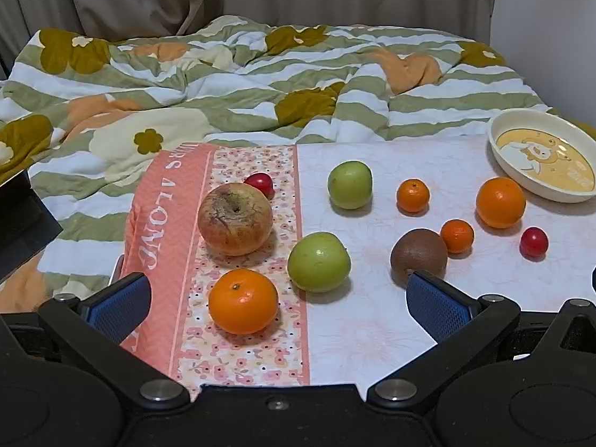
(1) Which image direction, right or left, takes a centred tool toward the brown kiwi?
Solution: Right.
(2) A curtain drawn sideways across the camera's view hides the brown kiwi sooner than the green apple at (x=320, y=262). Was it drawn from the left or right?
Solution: Right.
